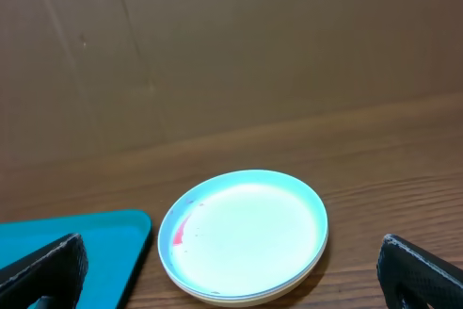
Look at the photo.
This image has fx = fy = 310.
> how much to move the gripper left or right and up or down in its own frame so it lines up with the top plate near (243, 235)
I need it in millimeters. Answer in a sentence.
Go 13 millimeters right and 170 millimeters down.
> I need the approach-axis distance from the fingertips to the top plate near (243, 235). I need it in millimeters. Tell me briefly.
Around 195 millimeters forward.
